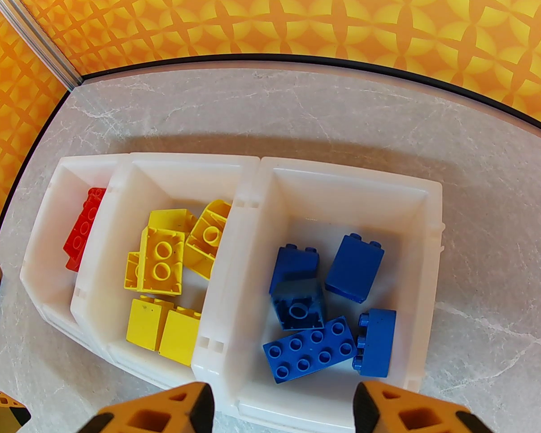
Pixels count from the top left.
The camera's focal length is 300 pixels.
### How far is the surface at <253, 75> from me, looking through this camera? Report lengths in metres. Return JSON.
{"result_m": 0.355}

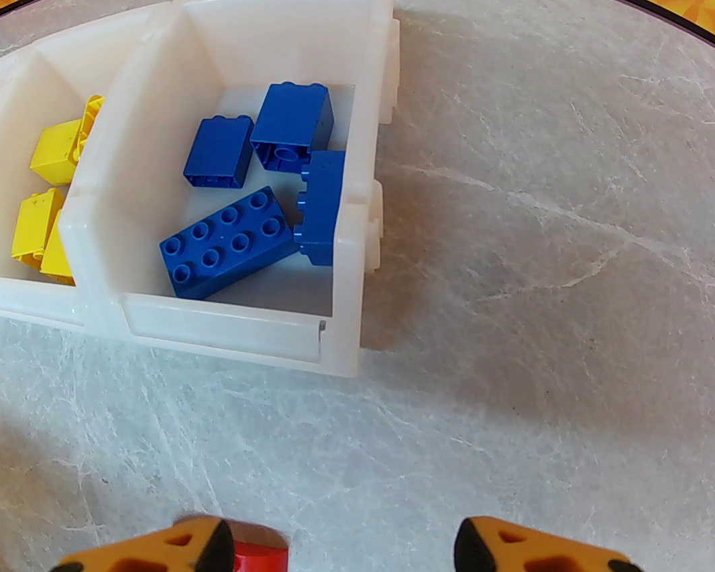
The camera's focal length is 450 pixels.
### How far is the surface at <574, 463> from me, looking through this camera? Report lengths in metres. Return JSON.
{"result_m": 0.190}

